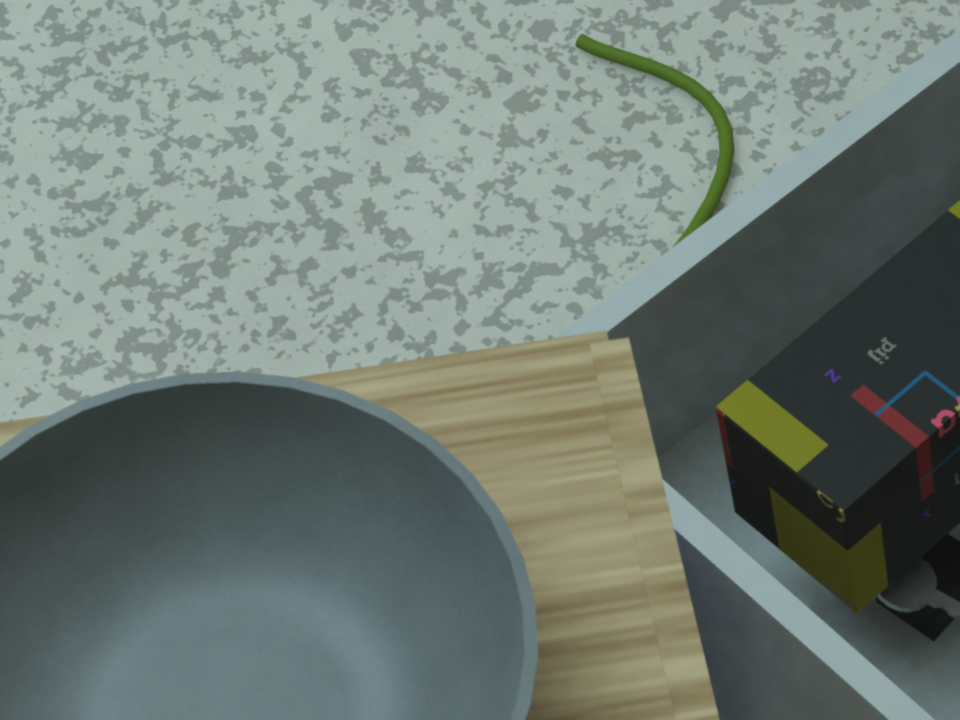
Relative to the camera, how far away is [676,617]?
2.683 feet

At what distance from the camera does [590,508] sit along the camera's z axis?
2.743 feet

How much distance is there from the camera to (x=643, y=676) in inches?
31.86

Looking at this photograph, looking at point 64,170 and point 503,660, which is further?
point 64,170

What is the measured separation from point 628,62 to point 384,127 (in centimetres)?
11.2

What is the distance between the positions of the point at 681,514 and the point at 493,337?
21.6 cm

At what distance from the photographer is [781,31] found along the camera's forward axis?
1.548 metres

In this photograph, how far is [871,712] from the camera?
48.01 inches

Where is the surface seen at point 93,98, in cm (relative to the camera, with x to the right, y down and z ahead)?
(-17.1, -11.5, 153.6)

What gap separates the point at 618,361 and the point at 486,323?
0.602 meters

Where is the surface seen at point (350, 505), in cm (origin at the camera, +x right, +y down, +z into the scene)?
(-3.0, 3.4, 81.8)

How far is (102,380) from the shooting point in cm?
144.9

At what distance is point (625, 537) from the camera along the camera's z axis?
831 millimetres

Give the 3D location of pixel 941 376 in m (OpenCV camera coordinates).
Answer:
(0.170, 0.006, 1.278)

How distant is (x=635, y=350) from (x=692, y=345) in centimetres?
4.2

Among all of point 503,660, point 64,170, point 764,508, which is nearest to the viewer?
point 503,660

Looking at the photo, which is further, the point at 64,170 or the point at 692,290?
the point at 64,170

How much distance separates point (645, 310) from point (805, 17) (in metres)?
0.280

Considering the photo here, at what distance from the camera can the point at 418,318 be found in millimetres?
1463

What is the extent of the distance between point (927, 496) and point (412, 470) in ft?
1.700

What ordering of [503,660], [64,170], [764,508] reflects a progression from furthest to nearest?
[64,170] → [764,508] → [503,660]

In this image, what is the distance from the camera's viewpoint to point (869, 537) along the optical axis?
127.8cm

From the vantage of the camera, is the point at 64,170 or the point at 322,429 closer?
the point at 322,429
